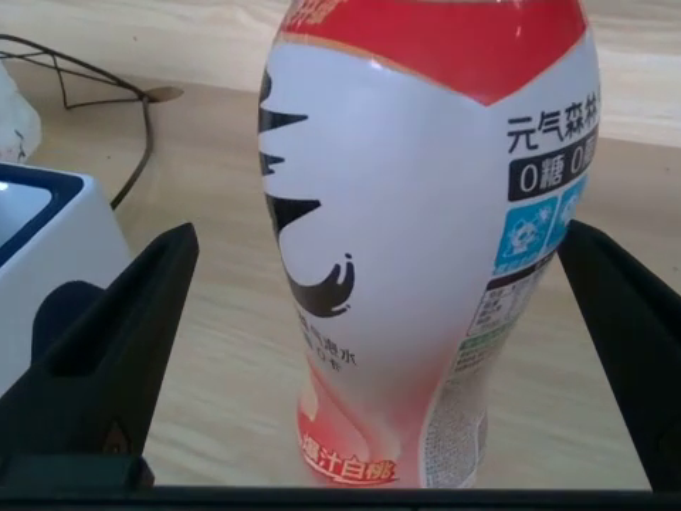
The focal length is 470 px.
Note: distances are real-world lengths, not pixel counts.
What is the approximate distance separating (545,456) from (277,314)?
0.143 m

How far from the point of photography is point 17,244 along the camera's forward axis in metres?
0.203

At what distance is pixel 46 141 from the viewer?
424 millimetres

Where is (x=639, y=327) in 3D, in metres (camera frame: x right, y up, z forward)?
(0.057, -0.014, 0.088)

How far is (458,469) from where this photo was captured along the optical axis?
135 millimetres

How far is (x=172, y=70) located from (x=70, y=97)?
0.360 feet

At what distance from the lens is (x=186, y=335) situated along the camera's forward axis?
0.799 feet

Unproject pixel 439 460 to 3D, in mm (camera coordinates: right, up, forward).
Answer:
(27, -57, 129)

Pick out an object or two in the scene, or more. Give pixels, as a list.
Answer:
- bottle [420,242]

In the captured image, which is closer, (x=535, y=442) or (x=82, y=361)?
(x=82, y=361)

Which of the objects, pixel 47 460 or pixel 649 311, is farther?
pixel 649 311

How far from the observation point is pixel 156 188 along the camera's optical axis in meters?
0.358

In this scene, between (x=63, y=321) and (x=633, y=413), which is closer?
(x=633, y=413)

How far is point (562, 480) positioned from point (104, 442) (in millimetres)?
177

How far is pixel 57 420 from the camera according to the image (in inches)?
2.68

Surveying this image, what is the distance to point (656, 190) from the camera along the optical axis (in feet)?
1.082

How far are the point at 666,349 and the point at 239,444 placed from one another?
16.7cm

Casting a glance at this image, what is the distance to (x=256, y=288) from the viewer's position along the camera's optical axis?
10.58 inches
